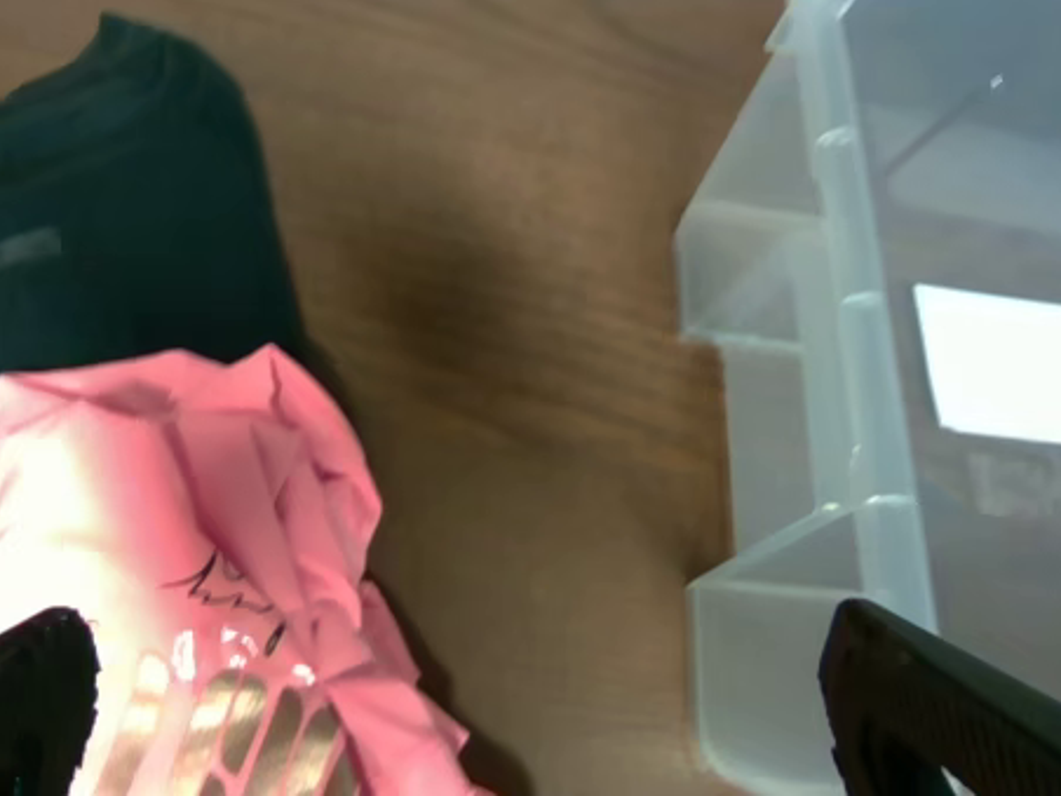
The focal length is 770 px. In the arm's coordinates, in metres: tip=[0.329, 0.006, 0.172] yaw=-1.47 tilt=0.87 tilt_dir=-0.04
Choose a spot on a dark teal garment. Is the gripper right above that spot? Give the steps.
Dark teal garment: pixel (73, 217)
Going straight down, the gripper lands at: (360, 674)
Gap right in the image: about -0.110 m
Gap up in the image: about 0.153 m
Image right, in the arm's axes = (cos(yaw), sin(yaw)) = (cos(-1.47), sin(-1.47)) = (0.101, -0.995)
Image up, in the arm's axes = (-sin(yaw), cos(yaw)) = (0.995, 0.101)
Move = gap right * image right + gap up * image up = -0.110 * (0.101, -0.995) + 0.153 * (0.995, 0.101) = (0.141, 0.125) m
Goal = tip + move = (0.329, 0.006) + (0.141, 0.125) = (0.470, 0.131) m
Length of the move = sqrt(0.141^2 + 0.125^2) = 0.188 m
Lined up (within 0.02 m)? 0.188 >= 0.02, so no
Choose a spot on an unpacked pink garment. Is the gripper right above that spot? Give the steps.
Unpacked pink garment: pixel (179, 515)
Going straight down, the gripper lands at: (360, 674)
Gap right in the image: about -0.052 m
Gap up in the image: about 0.039 m
Image right, in the arm's axes = (cos(yaw), sin(yaw)) = (cos(-1.47), sin(-1.47)) = (0.101, -0.995)
Image up, in the arm's axes = (-sin(yaw), cos(yaw)) = (0.995, 0.101)
Move = gap right * image right + gap up * image up = -0.052 * (0.101, -0.995) + 0.039 * (0.995, 0.101) = (0.034, 0.056) m
Goal = tip + move = (0.329, 0.006) + (0.034, 0.056) = (0.363, 0.062) m
Length of the move = sqrt(0.034^2 + 0.056^2) = 0.066 m
Lined up (within 0.02 m)? 0.066 >= 0.02, so no
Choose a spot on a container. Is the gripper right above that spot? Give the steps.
Container: pixel (956, 153)
Going straight down, the gripper lands at: (360, 674)
Gap right in the image: about 0.231 m
Gap up in the image: about 0.201 m
Image right, in the arm's axes = (cos(yaw), sin(yaw)) = (cos(-1.47), sin(-1.47)) = (0.101, -0.995)
Image up, in the arm's axes = (-sin(yaw), cos(yaw)) = (0.995, 0.101)
Move = gap right * image right + gap up * image up = 0.231 * (0.101, -0.995) + 0.201 * (0.995, 0.101) = (0.223, -0.210) m
Goal = tip + move = (0.329, 0.006) + (0.223, -0.210) = (0.552, -0.204) m
Length of the move = sqrt(0.223^2 + (-0.210)^2) = 0.306 m
Lined up (within 0.02 m)? 0.306 >= 0.02, so no
